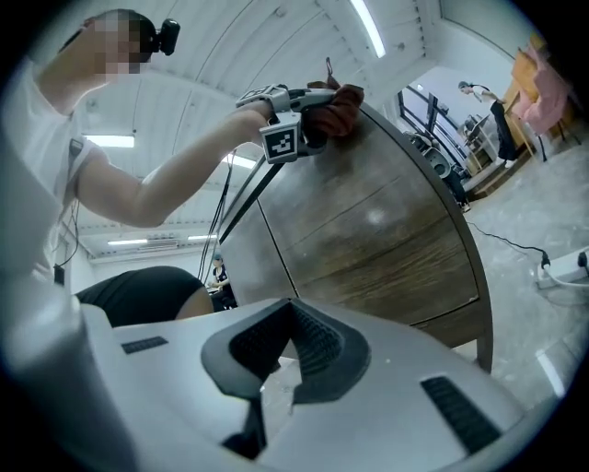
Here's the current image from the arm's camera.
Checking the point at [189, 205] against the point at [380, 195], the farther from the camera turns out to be the point at [189, 205].
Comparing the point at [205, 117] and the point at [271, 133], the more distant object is the point at [205, 117].
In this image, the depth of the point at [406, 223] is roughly 0.2 m.
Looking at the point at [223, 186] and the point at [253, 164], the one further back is the point at [223, 186].
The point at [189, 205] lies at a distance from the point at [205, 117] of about 2.3 m.
